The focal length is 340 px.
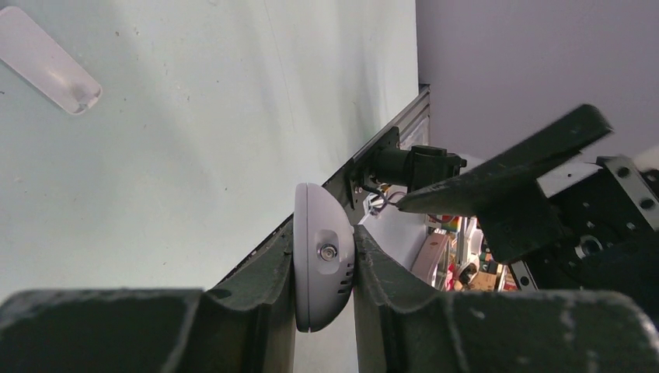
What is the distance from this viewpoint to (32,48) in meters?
0.192

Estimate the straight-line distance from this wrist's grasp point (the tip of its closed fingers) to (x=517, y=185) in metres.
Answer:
0.135

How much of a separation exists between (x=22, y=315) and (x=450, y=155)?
1.742 ft

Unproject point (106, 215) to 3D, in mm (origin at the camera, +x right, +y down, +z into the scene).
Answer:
(-164, 21, 240)

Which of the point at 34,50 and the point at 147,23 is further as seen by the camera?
the point at 147,23

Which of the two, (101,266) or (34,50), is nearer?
(34,50)

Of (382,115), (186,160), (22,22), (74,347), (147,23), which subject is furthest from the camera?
(382,115)

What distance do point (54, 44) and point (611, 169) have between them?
0.335 metres

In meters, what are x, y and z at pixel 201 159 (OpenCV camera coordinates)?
(-0.118, -0.025, 0.302)

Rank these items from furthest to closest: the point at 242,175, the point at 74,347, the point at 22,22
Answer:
the point at 242,175, the point at 22,22, the point at 74,347

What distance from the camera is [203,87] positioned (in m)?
0.291

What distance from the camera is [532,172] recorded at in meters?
0.199

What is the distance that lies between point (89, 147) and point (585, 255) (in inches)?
12.80

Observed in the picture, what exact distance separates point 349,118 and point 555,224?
35.3cm

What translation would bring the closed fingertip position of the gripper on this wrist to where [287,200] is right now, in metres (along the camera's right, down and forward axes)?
(-0.054, -0.002, 0.269)

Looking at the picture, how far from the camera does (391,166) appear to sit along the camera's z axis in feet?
1.836

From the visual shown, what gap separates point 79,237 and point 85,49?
12.6 cm

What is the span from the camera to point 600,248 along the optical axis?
195 millimetres

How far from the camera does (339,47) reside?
45.9 centimetres

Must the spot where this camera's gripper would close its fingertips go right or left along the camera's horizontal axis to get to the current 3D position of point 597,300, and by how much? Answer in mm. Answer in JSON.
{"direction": "right", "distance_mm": 29}

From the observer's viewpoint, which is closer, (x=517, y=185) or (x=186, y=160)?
(x=517, y=185)

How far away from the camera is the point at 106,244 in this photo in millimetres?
244

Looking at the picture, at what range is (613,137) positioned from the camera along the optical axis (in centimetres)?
65.0

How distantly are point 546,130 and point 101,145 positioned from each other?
28.9 cm

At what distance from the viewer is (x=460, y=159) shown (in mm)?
498

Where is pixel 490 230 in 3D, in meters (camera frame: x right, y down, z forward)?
(0.108, 0.030, 0.228)

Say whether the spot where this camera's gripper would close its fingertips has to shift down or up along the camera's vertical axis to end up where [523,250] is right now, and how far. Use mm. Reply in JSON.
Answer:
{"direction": "down", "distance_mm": 21}
